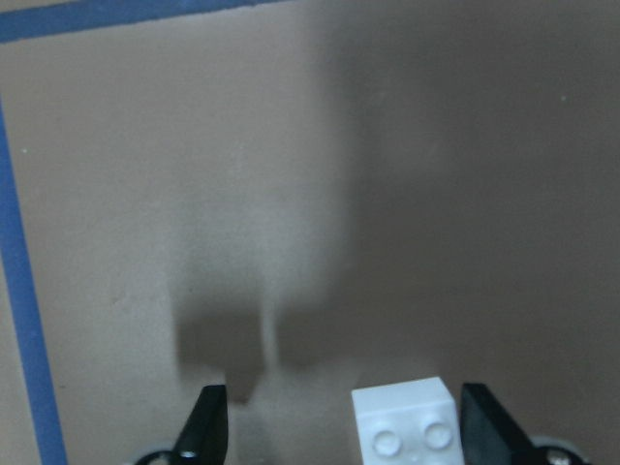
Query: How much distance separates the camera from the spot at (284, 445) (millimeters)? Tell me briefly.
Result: Somewhere near 170 millimeters.
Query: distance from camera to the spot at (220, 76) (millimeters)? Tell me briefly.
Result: Roughly 159 millimeters.
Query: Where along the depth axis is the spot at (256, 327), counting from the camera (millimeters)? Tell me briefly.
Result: It's 166 millimeters away.
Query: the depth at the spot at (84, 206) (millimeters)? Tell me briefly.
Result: Looks like 163 millimeters.
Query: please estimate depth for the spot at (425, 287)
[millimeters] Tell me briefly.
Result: About 163 millimeters.
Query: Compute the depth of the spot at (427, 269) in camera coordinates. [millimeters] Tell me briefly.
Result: Around 163 millimeters.
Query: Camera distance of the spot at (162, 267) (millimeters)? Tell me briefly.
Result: Depth: 165 millimeters.
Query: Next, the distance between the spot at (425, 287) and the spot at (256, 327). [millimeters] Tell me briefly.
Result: I get 64 millimeters.
